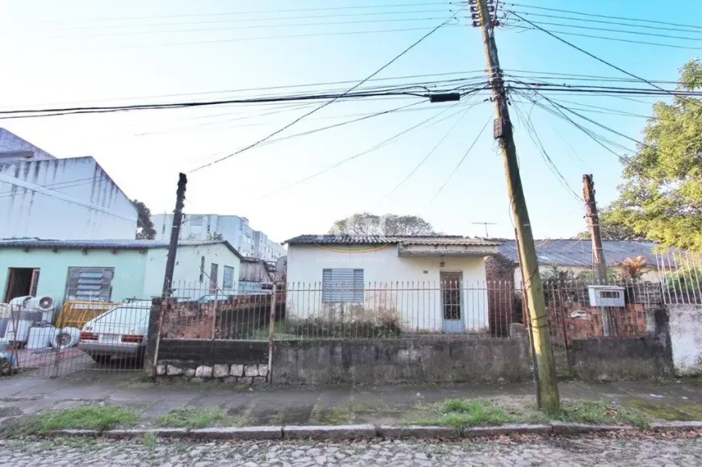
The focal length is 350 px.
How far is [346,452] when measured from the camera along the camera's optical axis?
4.20m

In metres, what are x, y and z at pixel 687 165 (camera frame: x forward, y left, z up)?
(9.73, -9.41, 1.90)

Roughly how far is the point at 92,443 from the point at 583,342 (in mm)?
8552

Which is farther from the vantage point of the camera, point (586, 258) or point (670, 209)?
point (586, 258)

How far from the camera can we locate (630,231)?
87.5ft

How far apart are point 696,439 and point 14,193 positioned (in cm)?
2405

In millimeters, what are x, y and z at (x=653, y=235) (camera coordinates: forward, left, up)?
(10891, -9496, -76)

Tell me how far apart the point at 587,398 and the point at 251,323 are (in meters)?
7.70

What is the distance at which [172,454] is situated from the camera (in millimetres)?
4113

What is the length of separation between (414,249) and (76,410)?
9.78 meters

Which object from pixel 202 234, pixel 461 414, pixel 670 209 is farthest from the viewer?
pixel 202 234

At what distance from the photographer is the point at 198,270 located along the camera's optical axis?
15.6m

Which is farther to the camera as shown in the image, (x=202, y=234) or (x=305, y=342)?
(x=202, y=234)

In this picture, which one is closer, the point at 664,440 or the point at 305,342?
the point at 664,440

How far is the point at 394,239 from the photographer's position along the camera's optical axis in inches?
518

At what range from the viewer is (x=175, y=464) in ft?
12.7

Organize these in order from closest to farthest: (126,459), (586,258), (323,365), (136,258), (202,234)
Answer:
1. (126,459)
2. (323,365)
3. (136,258)
4. (586,258)
5. (202,234)

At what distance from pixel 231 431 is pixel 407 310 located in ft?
26.4

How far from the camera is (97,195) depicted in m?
19.7

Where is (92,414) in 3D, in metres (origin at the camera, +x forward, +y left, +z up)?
(4.98, 3.70, -2.60)

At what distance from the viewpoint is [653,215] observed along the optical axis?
10867mm

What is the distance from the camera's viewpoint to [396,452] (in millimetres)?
4156

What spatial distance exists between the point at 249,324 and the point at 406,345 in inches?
173
